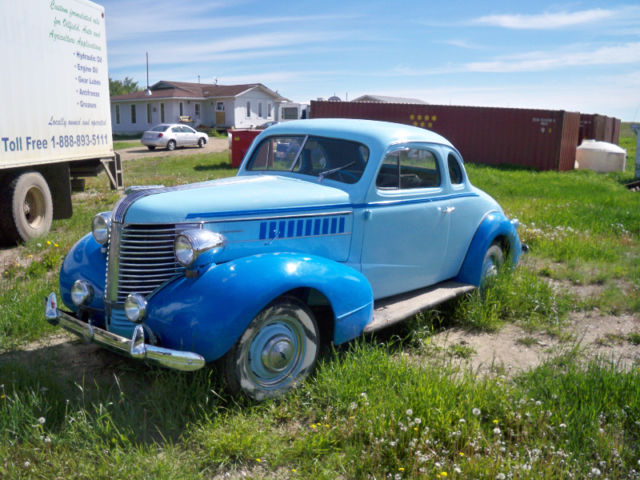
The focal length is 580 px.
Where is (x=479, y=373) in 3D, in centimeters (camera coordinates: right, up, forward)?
(124, -104, 453)

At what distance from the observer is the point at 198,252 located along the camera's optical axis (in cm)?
357

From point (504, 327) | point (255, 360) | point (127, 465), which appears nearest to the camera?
point (127, 465)

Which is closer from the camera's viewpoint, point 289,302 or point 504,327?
point 289,302

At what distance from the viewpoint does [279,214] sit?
4059 mm

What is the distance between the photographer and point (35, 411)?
140 inches

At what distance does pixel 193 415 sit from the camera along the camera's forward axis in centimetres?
357

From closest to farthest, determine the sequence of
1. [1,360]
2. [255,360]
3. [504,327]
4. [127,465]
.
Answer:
[127,465]
[255,360]
[1,360]
[504,327]

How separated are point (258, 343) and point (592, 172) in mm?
19794

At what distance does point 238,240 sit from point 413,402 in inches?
60.1

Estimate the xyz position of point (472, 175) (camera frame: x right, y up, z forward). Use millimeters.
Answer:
(4604, 1947, 17516)

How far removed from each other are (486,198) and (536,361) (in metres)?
1.91

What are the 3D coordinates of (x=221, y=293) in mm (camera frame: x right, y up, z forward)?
(-591, -321, 3482)

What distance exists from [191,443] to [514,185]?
13496 mm

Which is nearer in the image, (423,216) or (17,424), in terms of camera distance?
(17,424)

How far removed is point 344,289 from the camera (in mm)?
4031

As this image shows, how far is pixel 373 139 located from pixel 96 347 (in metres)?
2.85

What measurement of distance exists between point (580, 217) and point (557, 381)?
688 centimetres

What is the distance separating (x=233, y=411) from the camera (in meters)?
3.59

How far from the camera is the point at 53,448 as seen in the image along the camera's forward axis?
3207mm

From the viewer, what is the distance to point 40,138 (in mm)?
8531

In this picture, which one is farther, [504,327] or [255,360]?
[504,327]

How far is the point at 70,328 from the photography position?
381 centimetres
